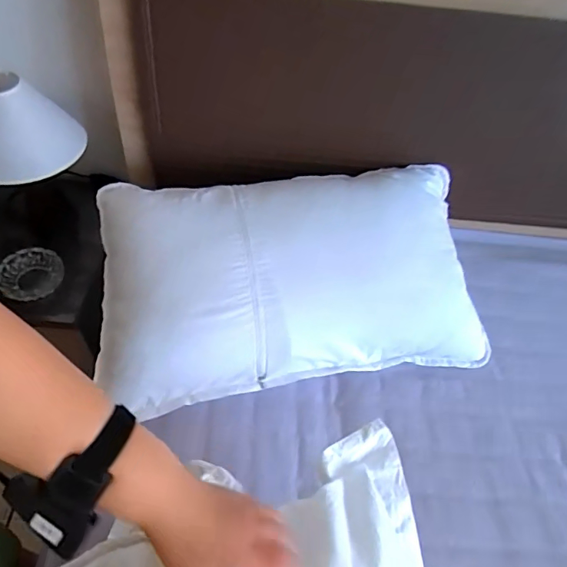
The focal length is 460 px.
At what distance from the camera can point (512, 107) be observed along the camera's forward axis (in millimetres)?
747

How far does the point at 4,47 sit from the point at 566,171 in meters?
1.101

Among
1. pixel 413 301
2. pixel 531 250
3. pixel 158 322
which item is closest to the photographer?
pixel 158 322

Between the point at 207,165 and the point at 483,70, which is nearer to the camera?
the point at 483,70

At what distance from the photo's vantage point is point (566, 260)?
1.047 metres

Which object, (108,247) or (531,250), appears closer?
(108,247)

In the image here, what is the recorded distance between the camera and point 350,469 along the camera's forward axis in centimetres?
59.7

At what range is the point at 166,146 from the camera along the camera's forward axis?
2.893 ft

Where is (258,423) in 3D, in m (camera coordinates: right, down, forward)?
(-0.042, 0.237, 0.778)

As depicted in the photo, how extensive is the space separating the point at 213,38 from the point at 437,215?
1.581 feet

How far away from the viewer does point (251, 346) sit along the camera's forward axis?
2.293 feet

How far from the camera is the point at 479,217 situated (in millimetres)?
1030

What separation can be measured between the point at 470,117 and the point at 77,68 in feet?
2.341

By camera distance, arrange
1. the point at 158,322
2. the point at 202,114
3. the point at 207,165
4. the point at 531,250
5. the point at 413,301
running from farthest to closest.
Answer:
the point at 531,250 > the point at 207,165 > the point at 202,114 > the point at 413,301 > the point at 158,322

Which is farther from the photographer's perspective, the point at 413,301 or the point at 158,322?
the point at 413,301

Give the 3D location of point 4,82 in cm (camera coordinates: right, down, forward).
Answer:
(-47.9, -34.5, 79.0)

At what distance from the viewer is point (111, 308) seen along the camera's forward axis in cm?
69.6

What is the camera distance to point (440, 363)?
2.689ft

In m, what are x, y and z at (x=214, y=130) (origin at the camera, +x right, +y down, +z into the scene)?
(-0.124, -0.276, 0.832)

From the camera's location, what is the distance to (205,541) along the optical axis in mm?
345

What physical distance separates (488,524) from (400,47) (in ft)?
2.314

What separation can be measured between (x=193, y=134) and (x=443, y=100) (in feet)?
1.428

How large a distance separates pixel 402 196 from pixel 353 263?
0.184 meters
